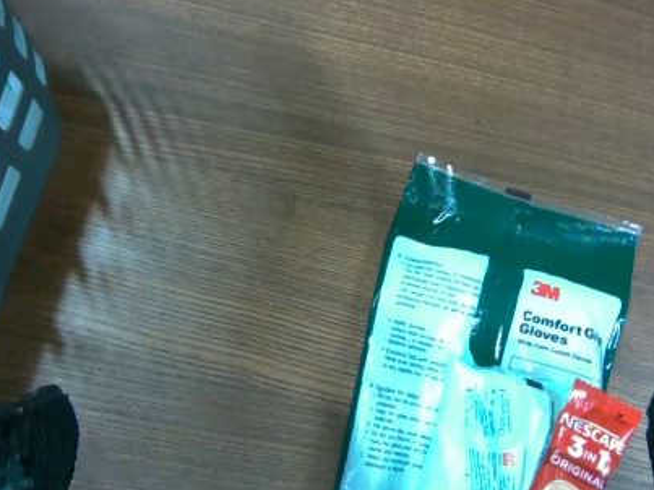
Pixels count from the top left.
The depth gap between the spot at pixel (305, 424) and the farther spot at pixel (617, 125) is 4.1 cm.
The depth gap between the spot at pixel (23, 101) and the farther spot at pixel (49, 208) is 5.8 cm.
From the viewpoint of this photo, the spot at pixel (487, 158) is 30.5 cm away.
